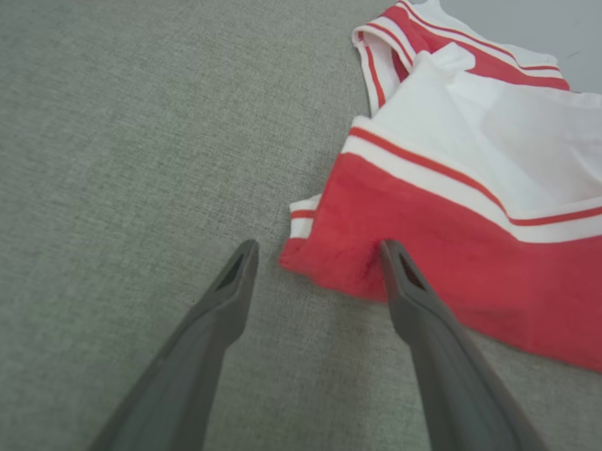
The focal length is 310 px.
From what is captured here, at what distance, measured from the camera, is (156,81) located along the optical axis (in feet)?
0.419

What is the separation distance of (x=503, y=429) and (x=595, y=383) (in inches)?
4.54

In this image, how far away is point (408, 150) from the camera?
0.107 m

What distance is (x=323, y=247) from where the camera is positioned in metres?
0.096

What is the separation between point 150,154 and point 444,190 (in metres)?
0.106

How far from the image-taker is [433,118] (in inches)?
4.94

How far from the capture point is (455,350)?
64 millimetres

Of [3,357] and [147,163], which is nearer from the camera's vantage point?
[3,357]

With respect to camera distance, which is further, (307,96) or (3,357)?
(307,96)

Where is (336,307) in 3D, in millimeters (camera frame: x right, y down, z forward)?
(12, 28, 106)

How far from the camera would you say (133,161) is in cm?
11.1

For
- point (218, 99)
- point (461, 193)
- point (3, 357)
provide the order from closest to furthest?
point (3, 357) < point (461, 193) < point (218, 99)

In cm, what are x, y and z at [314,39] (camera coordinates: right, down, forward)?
(0.8, -10.4, 17.0)

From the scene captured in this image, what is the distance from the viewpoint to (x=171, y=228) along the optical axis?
0.105 metres

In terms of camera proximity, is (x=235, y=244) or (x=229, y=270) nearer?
(x=229, y=270)

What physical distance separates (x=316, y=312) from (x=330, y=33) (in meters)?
0.161

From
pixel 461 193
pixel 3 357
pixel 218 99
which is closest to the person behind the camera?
pixel 3 357

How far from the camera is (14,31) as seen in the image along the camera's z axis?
0.125m

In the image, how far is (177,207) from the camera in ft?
0.353

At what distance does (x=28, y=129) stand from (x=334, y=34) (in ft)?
0.512

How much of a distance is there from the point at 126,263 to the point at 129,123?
0.178 ft

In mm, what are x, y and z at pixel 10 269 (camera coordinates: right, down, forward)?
(-84, 13, 91)

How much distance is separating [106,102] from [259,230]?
7.7 cm
